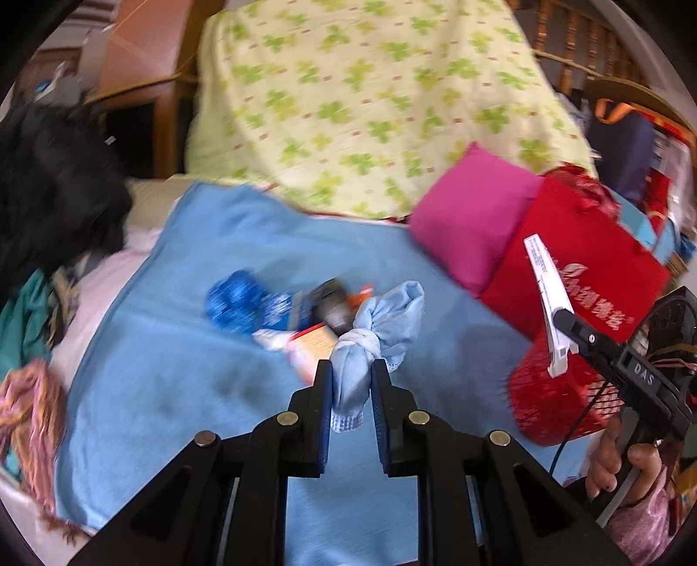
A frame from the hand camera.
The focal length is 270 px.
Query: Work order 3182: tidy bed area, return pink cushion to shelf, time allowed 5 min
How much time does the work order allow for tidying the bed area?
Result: The work order allows 5 min.
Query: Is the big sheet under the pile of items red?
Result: No, the sheet under the items is blue.
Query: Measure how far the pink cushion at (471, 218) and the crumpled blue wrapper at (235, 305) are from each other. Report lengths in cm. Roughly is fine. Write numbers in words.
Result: fifty-three centimetres
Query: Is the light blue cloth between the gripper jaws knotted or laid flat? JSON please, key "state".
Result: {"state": "knotted"}
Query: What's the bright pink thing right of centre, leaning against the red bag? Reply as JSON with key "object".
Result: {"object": "cushion"}
